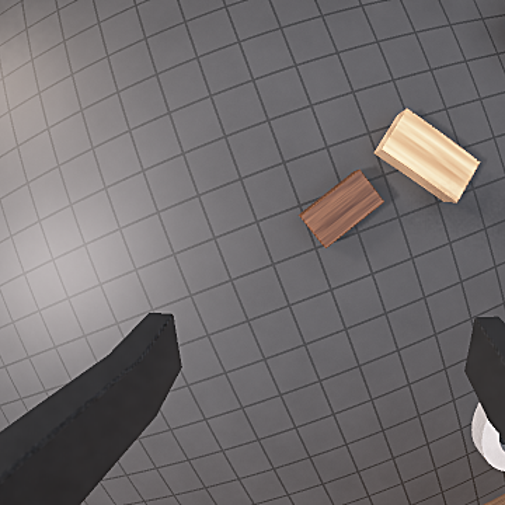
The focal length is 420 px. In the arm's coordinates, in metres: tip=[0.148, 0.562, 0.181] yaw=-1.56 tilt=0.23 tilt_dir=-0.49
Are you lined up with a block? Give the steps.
Block: pixel (341, 208)
Spot straight below the gripper: (294, 255)
Offset right in the picture ≈ 0.032 m
Offset up in the picture ≈ 0.039 m
Picture right, in the arm's axes = (cos(yaw), sin(yaw)) = (cos(-1.56), sin(-1.56)) = (0.011, -1.000)
Picture up, in the arm's axes = (-sin(yaw), cos(yaw)) = (1.000, 0.011)
Move = offset right × picture right + offset up × picture up = 0.032 × (0.011, -1.000) + 0.039 × (1.000, 0.011) = (0.039, -0.032) m
Goal = tip + move = (0.148, 0.562) + (0.039, -0.032) = (0.187, 0.530) m
Distance to move = √(0.039² + (-0.032)²) = 0.050 m
Lined up (within 0.02 m)? 0.050 ≥ 0.02, so no
